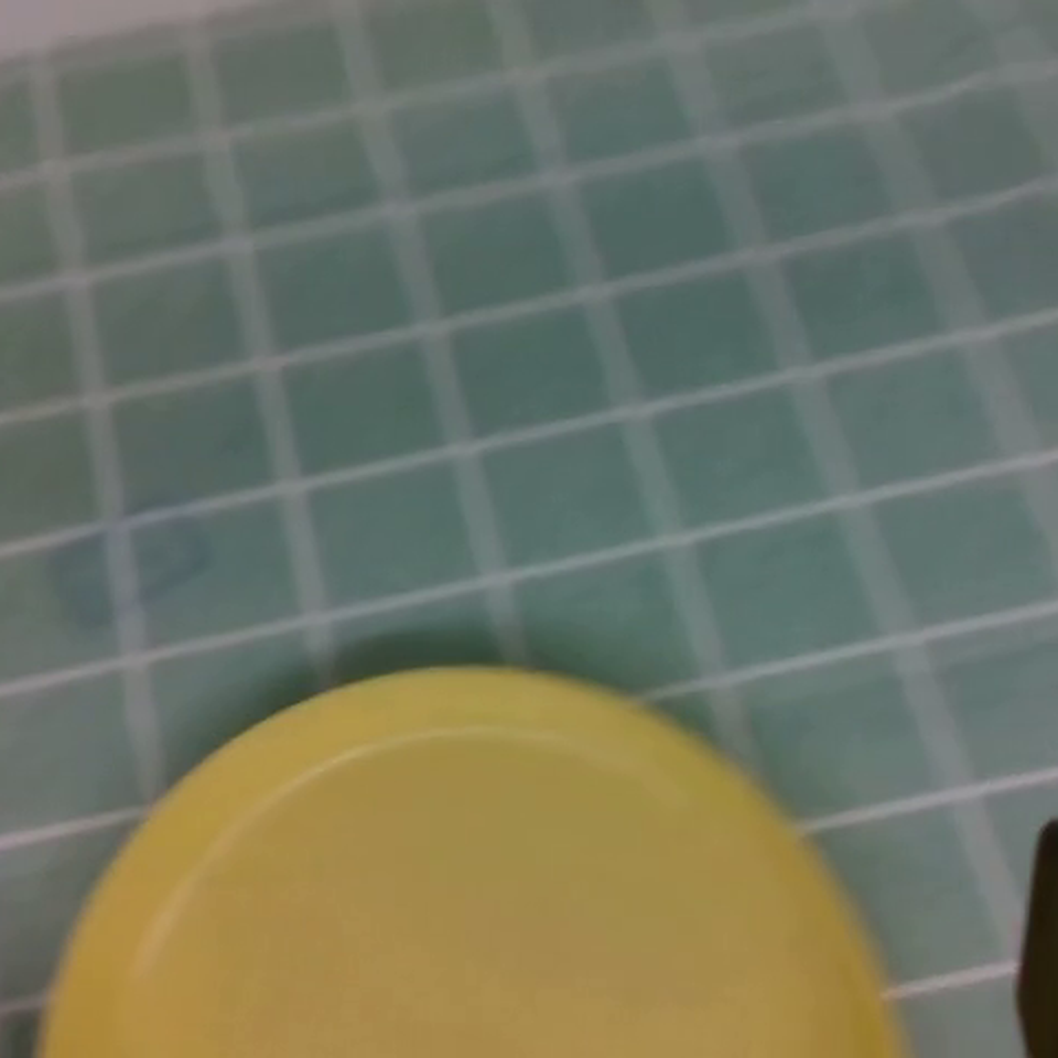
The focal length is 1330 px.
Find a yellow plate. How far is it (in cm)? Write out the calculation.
Pixel: (461, 882)
Edge pixels: (113, 862), (821, 862)
Apparent size = 821 − 113 = 708 px
Physical size ≈ 17.6 cm
Distance = focal length × physical size / apparent size = 1330 × 17.6 / 708 = 33.1 cm
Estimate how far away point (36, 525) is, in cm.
39.5
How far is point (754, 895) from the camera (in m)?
0.339
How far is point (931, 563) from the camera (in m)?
0.377
